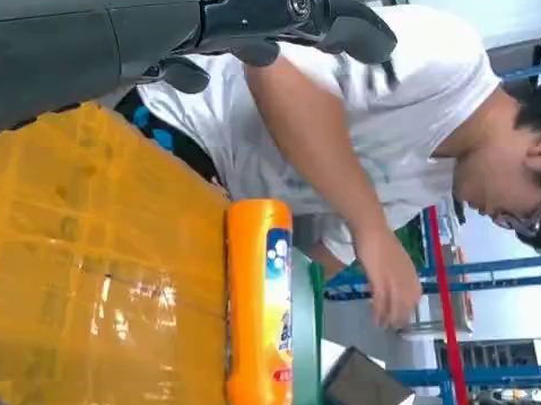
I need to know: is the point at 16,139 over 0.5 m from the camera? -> No.
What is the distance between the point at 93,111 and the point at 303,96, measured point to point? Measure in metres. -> 0.269
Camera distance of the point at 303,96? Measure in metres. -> 0.590
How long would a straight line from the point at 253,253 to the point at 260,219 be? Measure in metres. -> 0.040
